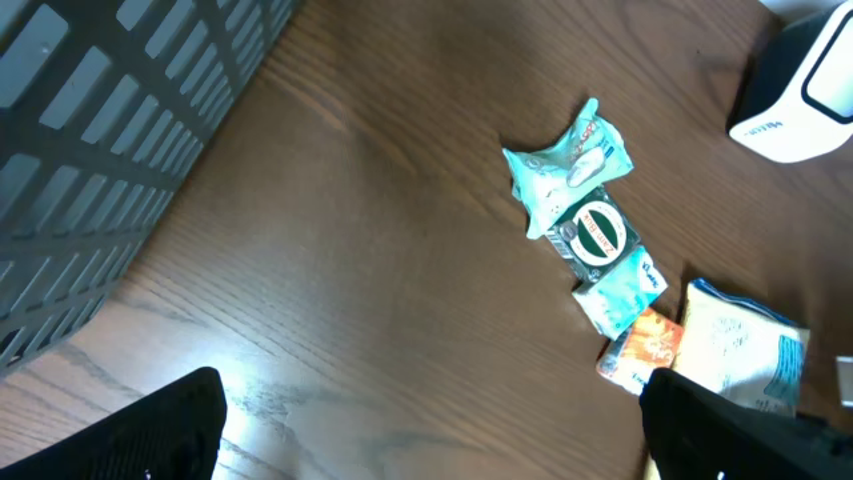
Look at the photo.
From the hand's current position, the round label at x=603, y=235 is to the right.
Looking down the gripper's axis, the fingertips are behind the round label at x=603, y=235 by 27.0 centimetres.
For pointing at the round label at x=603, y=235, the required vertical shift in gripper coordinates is down.
